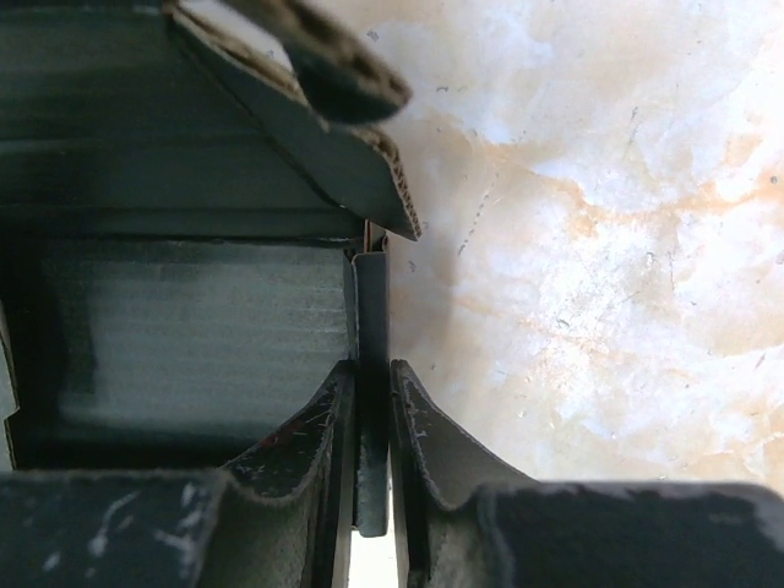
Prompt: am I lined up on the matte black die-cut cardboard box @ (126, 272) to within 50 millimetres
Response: No.

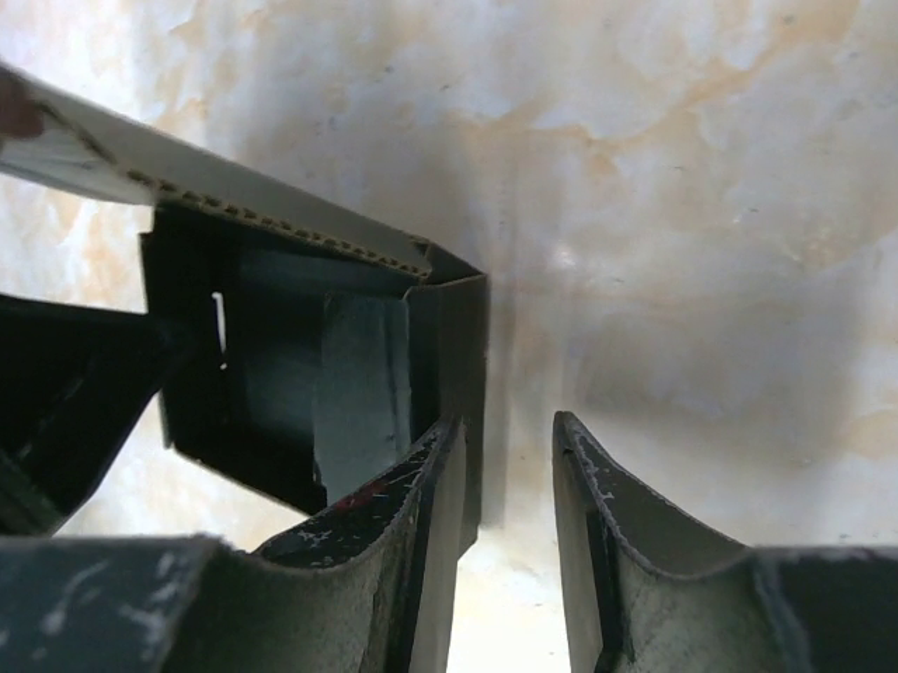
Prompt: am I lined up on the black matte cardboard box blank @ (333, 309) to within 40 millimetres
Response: No.

